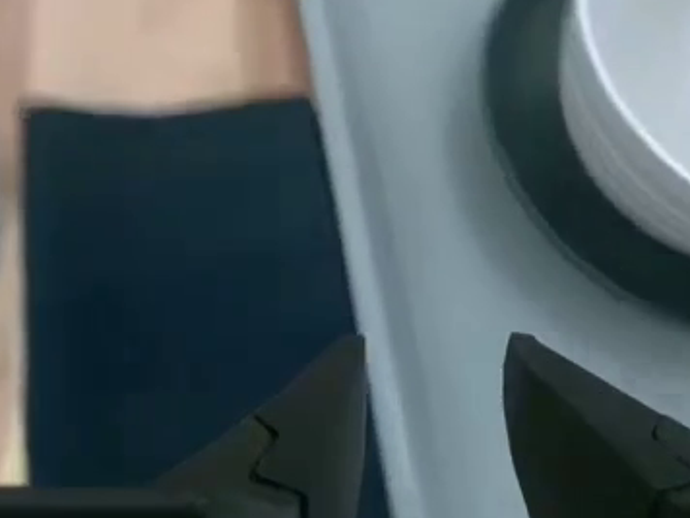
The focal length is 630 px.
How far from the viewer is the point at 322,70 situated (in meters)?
0.253

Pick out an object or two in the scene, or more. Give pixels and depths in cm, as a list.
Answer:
- napkin (159,284): 22.8 cm

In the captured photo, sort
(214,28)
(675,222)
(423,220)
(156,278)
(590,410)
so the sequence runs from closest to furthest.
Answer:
(590,410), (675,222), (156,278), (423,220), (214,28)

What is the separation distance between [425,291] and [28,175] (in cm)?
15.2

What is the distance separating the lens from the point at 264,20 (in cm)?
28.6

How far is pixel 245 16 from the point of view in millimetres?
287

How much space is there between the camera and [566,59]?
0.704ft

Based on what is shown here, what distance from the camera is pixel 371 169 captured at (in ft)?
0.830

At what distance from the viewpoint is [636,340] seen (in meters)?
0.240

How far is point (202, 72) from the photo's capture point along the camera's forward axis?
0.899 feet

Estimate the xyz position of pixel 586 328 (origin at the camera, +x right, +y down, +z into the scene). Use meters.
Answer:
(0.093, 0.027, 0.240)

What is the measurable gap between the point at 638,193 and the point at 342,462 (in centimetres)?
16.7

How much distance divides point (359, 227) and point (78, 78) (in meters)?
0.138

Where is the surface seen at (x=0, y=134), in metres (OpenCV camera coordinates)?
(-0.136, -0.049, 0.257)

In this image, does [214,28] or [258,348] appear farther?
[214,28]

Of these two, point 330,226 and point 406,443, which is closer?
point 406,443

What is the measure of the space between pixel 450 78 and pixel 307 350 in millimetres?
139

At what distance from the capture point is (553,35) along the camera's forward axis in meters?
0.271
